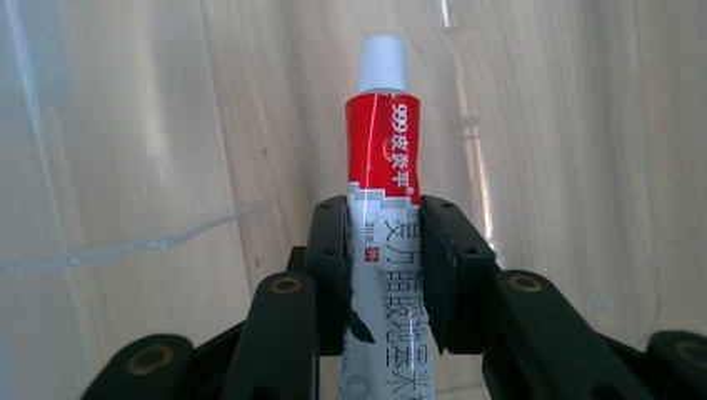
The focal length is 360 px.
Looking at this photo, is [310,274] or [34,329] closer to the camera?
[310,274]

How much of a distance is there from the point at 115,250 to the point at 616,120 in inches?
8.36

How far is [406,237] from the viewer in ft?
0.30

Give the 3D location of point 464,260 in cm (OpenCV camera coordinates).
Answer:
(2.2, 1.2, 7.1)

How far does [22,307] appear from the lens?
0.14 m

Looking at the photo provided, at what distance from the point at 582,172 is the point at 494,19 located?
73 mm

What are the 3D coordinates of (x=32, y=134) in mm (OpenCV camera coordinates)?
(-125, -26, 140)

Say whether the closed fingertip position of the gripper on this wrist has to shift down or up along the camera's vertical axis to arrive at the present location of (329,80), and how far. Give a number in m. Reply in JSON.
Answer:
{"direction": "up", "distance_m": 0.054}

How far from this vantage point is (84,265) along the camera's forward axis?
14.5 cm

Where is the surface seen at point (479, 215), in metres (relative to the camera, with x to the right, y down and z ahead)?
(0.053, 0.007, 0.151)

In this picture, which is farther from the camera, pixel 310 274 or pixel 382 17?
pixel 382 17

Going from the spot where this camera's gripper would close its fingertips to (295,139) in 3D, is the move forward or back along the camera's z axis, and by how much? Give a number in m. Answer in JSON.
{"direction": "forward", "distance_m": 0.033}

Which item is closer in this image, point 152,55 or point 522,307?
point 522,307

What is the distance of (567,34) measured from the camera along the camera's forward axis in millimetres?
146

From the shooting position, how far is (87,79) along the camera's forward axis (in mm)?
140

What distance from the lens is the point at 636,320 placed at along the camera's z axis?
0.16 metres

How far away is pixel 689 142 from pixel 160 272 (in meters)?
0.23

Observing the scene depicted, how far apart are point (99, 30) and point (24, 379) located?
0.14 meters

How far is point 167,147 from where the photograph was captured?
0.469 feet

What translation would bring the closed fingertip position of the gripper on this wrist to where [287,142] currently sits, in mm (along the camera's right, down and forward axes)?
(-35, -30, 33)

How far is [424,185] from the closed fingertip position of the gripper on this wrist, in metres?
0.04

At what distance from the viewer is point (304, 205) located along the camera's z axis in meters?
0.15

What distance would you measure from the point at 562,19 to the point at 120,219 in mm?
196

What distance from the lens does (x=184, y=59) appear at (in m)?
0.14

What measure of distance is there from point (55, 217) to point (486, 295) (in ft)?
0.53
